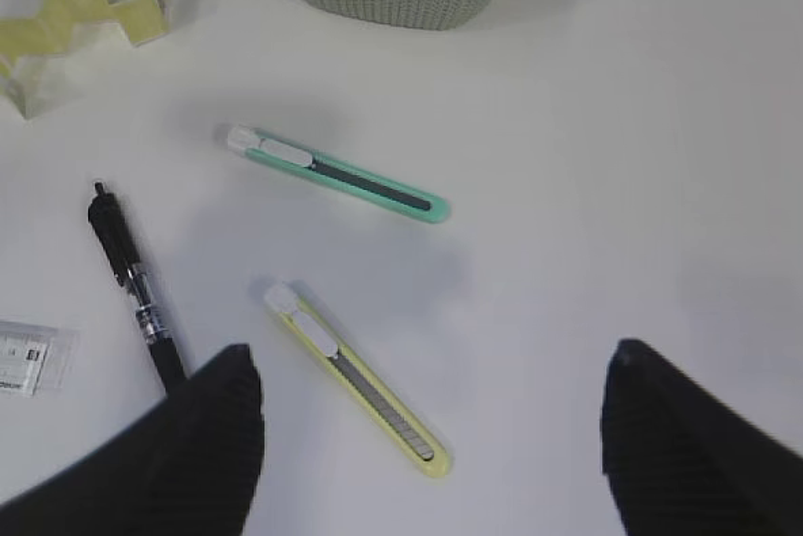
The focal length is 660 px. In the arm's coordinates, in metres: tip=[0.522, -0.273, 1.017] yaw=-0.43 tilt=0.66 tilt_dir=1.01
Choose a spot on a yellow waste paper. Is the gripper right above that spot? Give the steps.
Yellow waste paper: at (73, 2)
Where the gripper would land: (375, 369)
Gap right in the image ≈ -0.169 m
Gap up in the image ≈ 0.201 m
Image right, in the arm's axes = (cos(yaw), sin(yaw)) = (cos(-0.43), sin(-0.43)) = (0.909, -0.417)
Image up, in the arm's axes = (-sin(yaw), cos(yaw)) = (0.417, 0.909)
Move = gap right × image right + gap up × image up = -0.169 × (0.909, -0.417) + 0.201 × (0.417, 0.909) = (-0.070, 0.253) m
Target = tip + move = (0.522, -0.273) + (-0.070, 0.253) = (0.452, -0.020) m
Length of the move = √((-0.070)² + 0.253²) = 0.263 m
Lined up (within 0.02 m)? 0.263 ≥ 0.02, so no
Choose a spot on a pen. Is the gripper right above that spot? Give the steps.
Pen: at (106, 220)
Where the gripper would land: (375, 369)
Gap right in the image ≈ -0.140 m
Gap up in the image ≈ 0.077 m
Image right, in the arm's axes = (cos(yaw), sin(yaw)) = (cos(-0.43), sin(-0.43)) = (0.909, -0.417)
Image up, in the arm's axes = (-sin(yaw), cos(yaw)) = (0.417, 0.909)
Move = gap right × image right + gap up × image up = -0.140 × (0.909, -0.417) + 0.077 × (0.417, 0.909) = (-0.095, 0.128) m
Target = tip + move = (0.522, -0.273) + (-0.095, 0.128) = (0.427, -0.145) m
Length of the move = √((-0.095)² + 0.128²) = 0.159 m
Lined up (within 0.02 m)? 0.159 ≥ 0.02, so no
